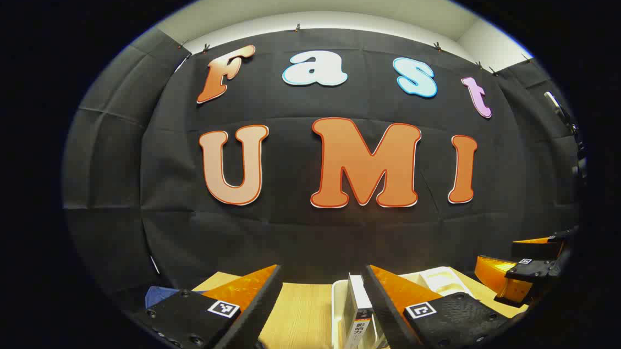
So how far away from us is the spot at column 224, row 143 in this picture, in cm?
58.7 centimeters.

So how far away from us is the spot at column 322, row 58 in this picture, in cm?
52.1 centimeters.

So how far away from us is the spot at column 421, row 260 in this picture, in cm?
51.7 centimeters.

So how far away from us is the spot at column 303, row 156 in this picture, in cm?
54.0 centimeters.

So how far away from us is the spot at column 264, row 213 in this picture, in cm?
57.8 centimeters.

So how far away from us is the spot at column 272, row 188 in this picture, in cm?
56.4 centimeters.

